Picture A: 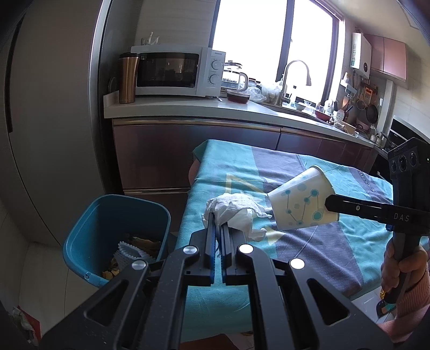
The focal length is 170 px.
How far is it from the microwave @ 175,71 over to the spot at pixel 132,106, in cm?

27.7 cm

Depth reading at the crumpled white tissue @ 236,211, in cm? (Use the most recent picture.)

10.7 cm

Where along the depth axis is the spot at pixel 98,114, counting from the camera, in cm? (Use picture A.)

43.7 cm

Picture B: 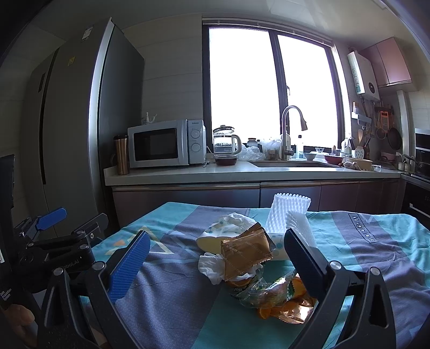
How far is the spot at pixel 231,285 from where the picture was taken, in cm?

19.4 cm

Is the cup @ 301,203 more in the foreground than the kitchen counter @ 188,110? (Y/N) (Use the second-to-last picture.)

Y

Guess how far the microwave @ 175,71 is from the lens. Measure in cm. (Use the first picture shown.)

62.3 cm

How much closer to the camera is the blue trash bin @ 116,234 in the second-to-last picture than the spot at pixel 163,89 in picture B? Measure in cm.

76.1 cm

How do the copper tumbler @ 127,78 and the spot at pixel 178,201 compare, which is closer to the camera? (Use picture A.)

the copper tumbler @ 127,78

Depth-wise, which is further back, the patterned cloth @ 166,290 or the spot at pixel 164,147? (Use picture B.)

the spot at pixel 164,147

